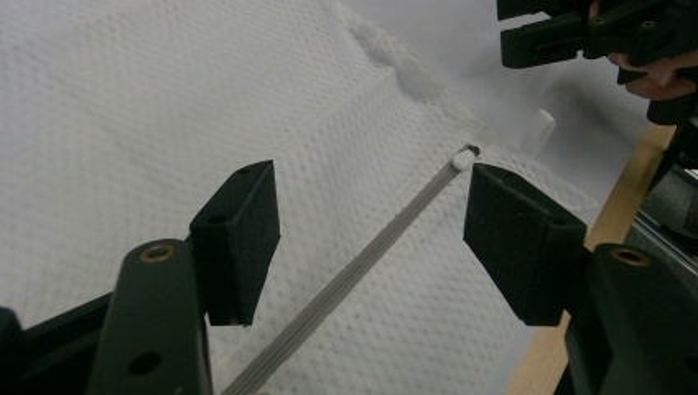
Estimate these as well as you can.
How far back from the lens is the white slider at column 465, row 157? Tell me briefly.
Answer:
9.1 inches.
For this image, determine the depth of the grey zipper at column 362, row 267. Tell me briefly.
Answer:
Roughly 7.6 inches.
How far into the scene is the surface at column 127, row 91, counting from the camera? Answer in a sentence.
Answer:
I'd say 8.1 inches.
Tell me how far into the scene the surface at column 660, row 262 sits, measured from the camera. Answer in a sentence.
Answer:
It's roughly 2.7 inches from the lens.
